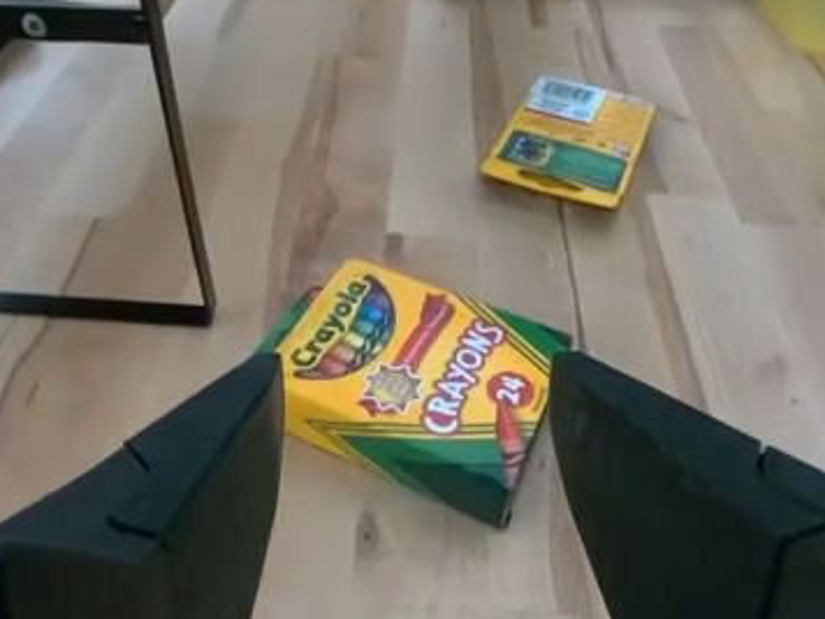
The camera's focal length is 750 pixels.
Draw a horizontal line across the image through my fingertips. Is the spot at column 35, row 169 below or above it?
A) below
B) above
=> B
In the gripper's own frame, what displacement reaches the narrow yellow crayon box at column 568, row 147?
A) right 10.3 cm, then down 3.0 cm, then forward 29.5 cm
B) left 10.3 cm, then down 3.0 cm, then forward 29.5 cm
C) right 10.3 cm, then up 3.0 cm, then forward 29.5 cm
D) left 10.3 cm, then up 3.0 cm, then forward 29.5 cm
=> A
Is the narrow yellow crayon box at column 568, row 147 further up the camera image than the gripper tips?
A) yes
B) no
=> A
